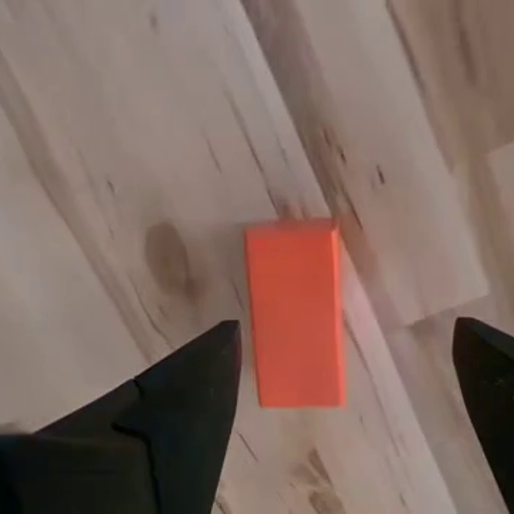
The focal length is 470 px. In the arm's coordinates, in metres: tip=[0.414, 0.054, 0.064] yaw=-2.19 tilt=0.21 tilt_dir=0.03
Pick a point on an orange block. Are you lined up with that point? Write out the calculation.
Orange block: at (291, 247)
Where the gripper would land: (361, 273)
Error right in the image ~ -0.021 m
Error up in the image ~ 0.014 m
Image right, in the arm's axes = (cos(yaw), sin(yaw)) = (cos(-2.19), sin(-2.19)) = (-0.580, -0.814)
Image up, in the arm's axes = (-sin(yaw), cos(yaw)) = (0.814, -0.580)
Move = error right * image right + error up * image up = -0.021 * (-0.580, -0.814) + 0.014 * (0.814, -0.580) = (0.024, 0.009) m
Goal = tip + move = (0.414, 0.054) + (0.024, 0.009) = (0.438, 0.063) m
Length of the move = sqrt(0.024**2 + 0.009**2) = 0.026 m
Lined up (within 0.02 m)? 0.026 >= 0.02, so no
